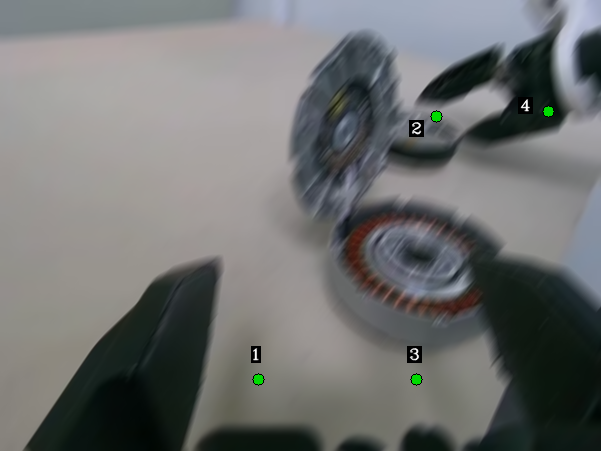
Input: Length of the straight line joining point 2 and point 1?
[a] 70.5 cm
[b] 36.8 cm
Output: [b] 36.8 cm
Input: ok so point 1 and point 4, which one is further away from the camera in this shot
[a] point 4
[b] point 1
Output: [a] point 4
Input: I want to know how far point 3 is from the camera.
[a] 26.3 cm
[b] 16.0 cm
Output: [b] 16.0 cm
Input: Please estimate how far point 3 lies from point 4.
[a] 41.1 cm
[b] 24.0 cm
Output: [b] 24.0 cm
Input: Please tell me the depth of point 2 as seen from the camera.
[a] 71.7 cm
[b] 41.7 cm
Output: [b] 41.7 cm
